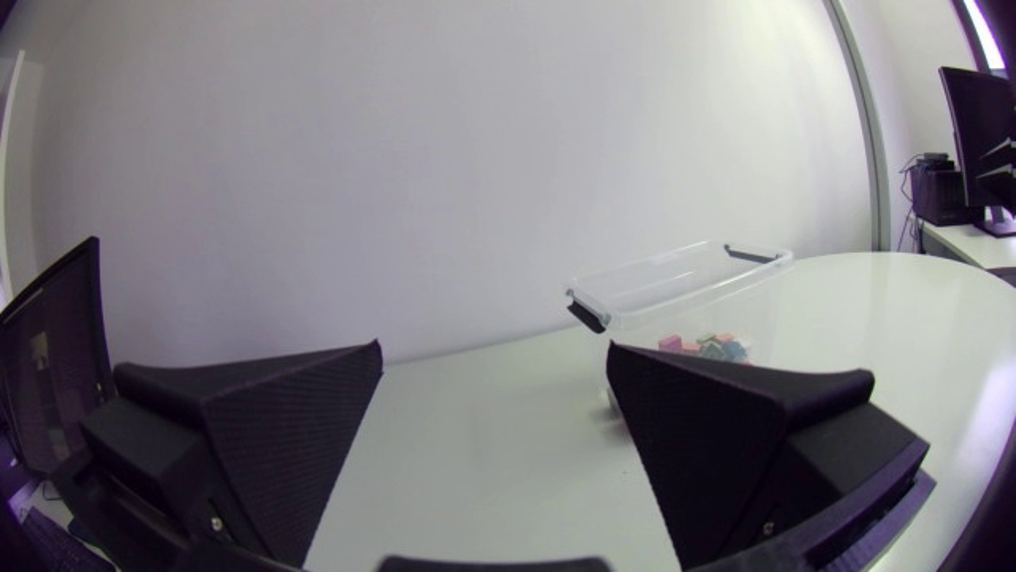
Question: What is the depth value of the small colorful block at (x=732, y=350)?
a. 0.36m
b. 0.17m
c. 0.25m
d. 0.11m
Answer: a.

